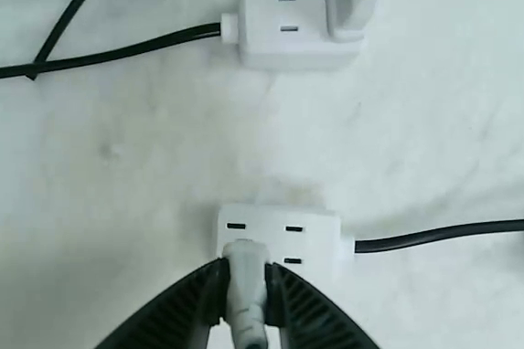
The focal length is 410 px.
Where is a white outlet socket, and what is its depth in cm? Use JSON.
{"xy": [283, 232], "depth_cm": 16.4}
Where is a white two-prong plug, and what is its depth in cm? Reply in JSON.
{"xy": [243, 282], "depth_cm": 12.3}
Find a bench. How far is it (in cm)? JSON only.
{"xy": [104, 177], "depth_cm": 16.9}
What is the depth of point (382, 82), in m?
0.175
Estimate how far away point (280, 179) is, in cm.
17.3
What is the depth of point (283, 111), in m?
0.173
